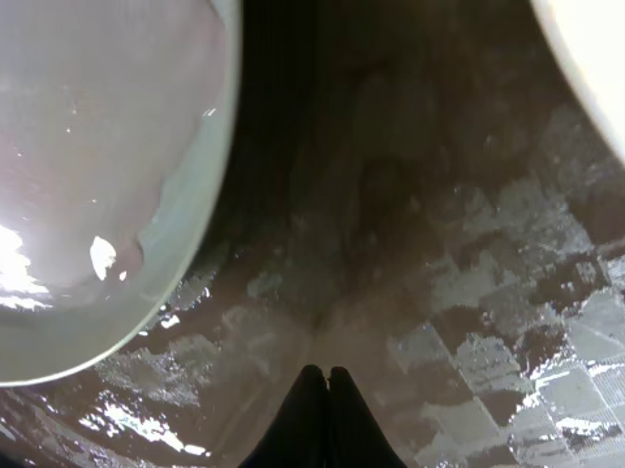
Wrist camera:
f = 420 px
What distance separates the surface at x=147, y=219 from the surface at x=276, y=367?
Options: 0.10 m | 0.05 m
0.05 m

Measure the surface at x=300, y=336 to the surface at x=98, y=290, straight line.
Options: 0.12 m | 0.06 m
0.06 m

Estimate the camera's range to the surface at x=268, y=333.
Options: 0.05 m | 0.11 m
0.11 m

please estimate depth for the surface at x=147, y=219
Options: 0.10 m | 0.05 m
0.10 m

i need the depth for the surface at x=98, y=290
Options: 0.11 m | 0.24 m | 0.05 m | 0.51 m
0.11 m

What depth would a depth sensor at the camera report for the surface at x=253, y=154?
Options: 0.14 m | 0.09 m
0.09 m

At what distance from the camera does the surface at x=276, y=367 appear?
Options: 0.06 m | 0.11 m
0.11 m

